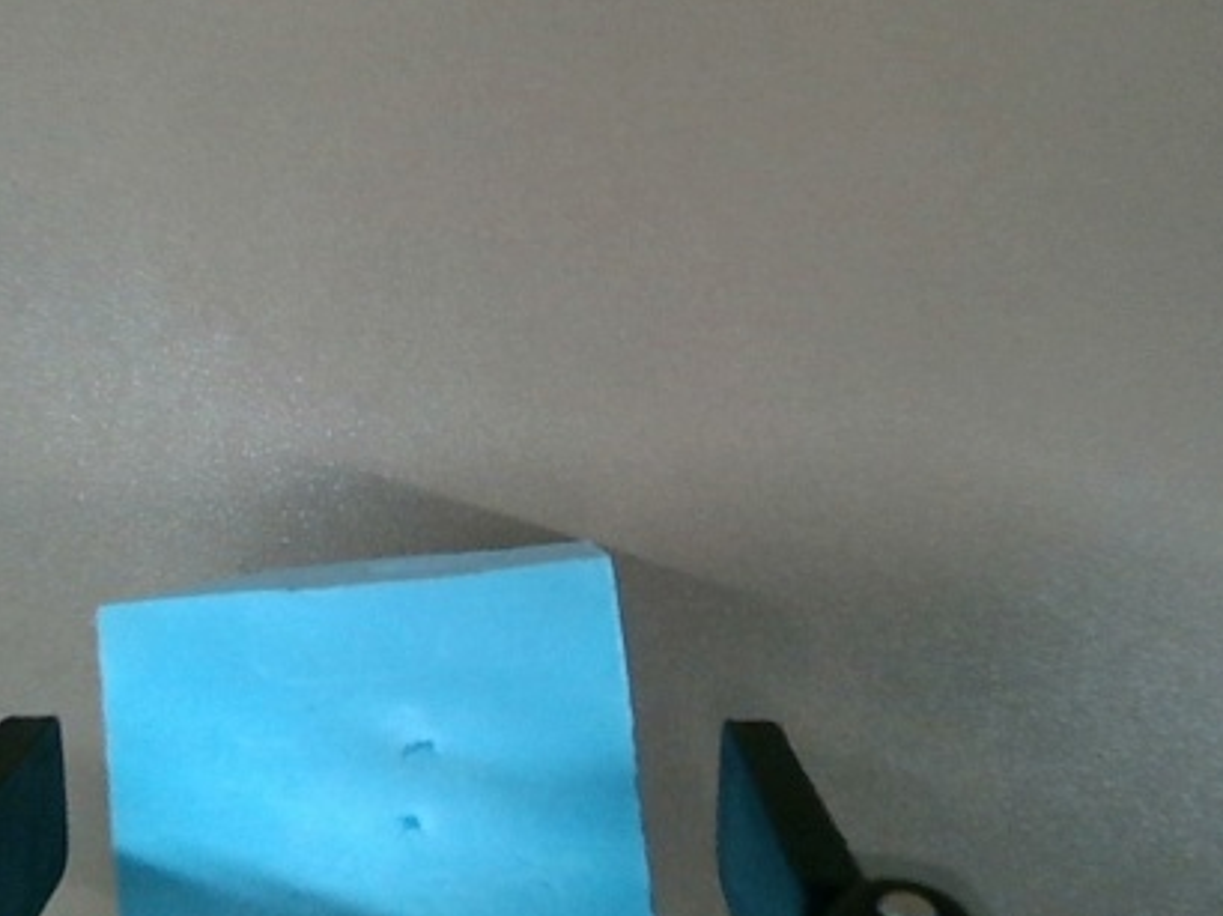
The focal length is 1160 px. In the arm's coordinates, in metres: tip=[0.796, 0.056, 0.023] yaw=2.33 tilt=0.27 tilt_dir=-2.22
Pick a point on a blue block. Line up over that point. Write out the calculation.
Blue block: pixel (368, 881)
Going straight down, the gripper lands at: (390, 790)
Gap right in the image ~ 0.001 m
Gap up in the image ~ -0.004 m
Image right, in the arm's axes = (cos(yaw), sin(yaw)) = (cos(2.33), sin(2.33)) = (-0.688, 0.725)
Image up, in the arm's axes = (-sin(yaw), cos(yaw)) = (-0.725, -0.688)
Move = gap right * image right + gap up * image up = 0.001 * (-0.688, 0.725) + (-0.004) * (-0.725, -0.688) = (0.002, 0.003) m
Target = tip + move = (0.796, 0.056) + (0.002, 0.003) = (0.798, 0.059) m
Distance to move = sqrt(0.002**2 + 0.003**2) = 0.004 m
Lined up already (within 0.02 m)? 0.004 < 0.02, so yes
